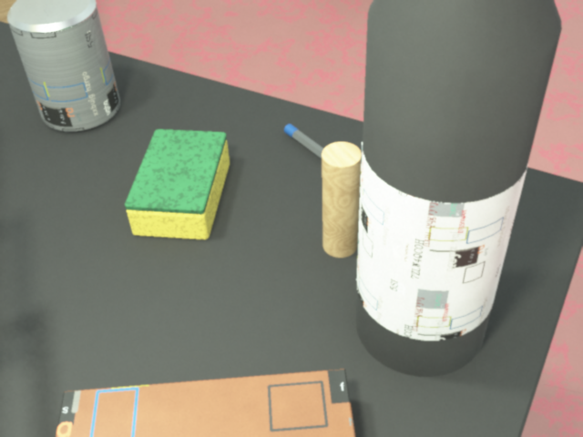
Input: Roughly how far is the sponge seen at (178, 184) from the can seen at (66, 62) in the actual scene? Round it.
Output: 16 cm
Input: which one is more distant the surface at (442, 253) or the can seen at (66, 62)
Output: The can seen at (66, 62)
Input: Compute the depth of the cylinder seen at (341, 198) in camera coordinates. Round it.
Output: 50 cm
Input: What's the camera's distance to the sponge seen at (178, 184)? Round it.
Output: 56 cm
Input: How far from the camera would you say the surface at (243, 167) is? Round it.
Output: 62 cm
